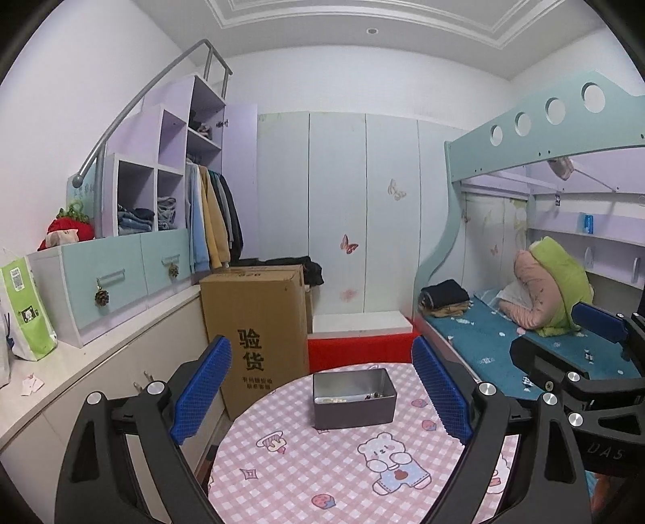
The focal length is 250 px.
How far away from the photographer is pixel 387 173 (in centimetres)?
164.9

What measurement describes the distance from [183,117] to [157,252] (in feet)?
2.43

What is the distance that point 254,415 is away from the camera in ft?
1.36

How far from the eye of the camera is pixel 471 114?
1551 mm

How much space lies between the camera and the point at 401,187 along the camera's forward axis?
1668 millimetres

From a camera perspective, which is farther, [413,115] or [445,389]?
[413,115]

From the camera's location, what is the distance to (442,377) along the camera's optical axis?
84 mm

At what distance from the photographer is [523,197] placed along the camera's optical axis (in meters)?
1.63

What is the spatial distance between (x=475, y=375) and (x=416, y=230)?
44.11 inches

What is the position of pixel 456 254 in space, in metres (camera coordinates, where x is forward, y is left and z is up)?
(1.744, -1.027, 0.127)

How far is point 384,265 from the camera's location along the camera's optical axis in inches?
69.88

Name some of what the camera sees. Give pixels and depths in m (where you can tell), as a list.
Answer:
- grey metal tin (354,399)
- round desk (323,476): 0.278 m

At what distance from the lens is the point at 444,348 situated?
1.27 metres

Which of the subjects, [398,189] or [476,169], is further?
[398,189]

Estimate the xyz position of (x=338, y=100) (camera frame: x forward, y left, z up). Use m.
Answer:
(1.549, -0.105, 1.272)

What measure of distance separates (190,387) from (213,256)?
3.989 feet

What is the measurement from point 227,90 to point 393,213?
1.64 meters

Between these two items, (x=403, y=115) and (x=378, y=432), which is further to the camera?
(x=403, y=115)
